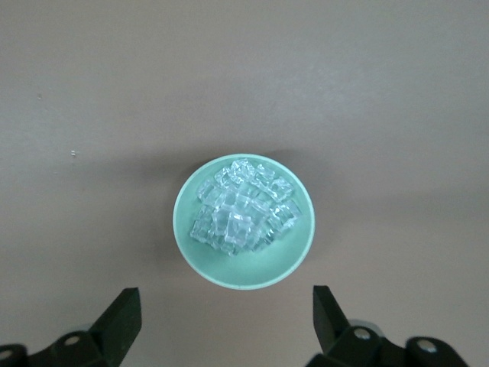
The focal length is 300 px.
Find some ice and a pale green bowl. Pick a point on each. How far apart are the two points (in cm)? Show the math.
Ice: pixel (280, 190), depth ≈ 29.4 cm
Pale green bowl: pixel (248, 271), depth ≈ 30.4 cm
Offset in the image plane ≈ 8.9 cm
Depth offset = 30.4 - 29.4 = 1.0 cm
Distance = sqrt(offset in the image plane^2 + depth offset^2) = sqrt(8.9^2 + 1.0^2) = 9.0 cm
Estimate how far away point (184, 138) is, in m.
0.318
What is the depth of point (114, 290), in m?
0.357
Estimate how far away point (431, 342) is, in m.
0.095
